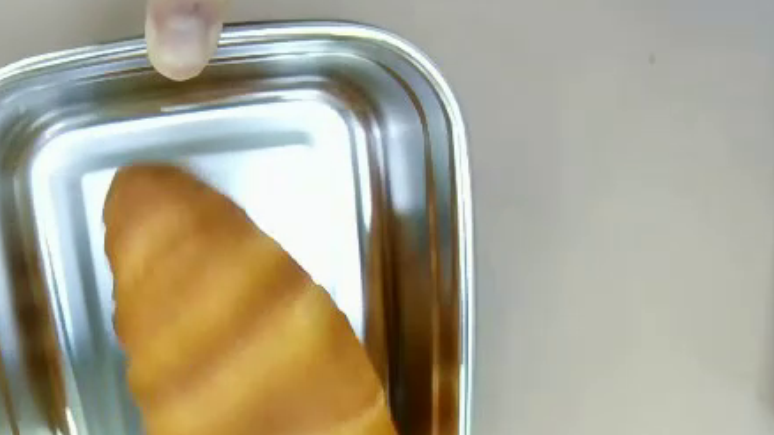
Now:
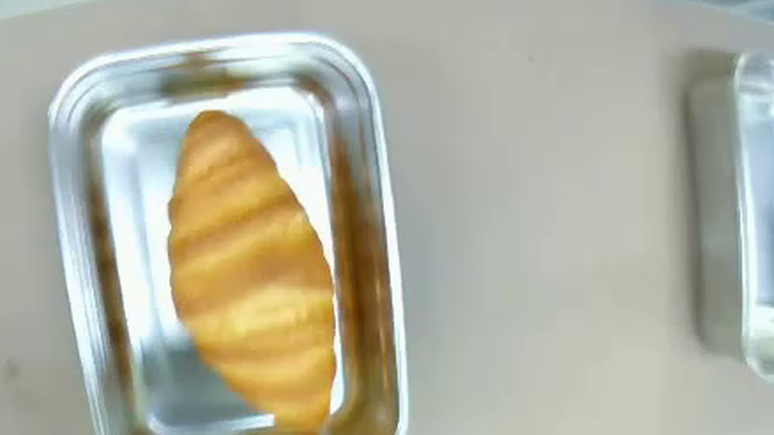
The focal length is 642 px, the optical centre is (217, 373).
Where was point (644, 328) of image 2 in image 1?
[731, 409]
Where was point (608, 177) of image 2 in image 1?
[723, 227]
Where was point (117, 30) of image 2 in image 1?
[46, 2]
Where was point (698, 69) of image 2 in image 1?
out of view
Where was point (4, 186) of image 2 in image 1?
out of view
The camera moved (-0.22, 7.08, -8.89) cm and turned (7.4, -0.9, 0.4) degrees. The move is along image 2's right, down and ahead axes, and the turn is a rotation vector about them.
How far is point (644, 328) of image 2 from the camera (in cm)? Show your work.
In image 1: (731, 409)
Lens distortion: too large to triangulate
Estimated depth ≈ 31.2 cm
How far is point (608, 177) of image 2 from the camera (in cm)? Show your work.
In image 1: (723, 227)
Lens distortion: too large to triangulate
Estimated depth ≈ 29.1 cm
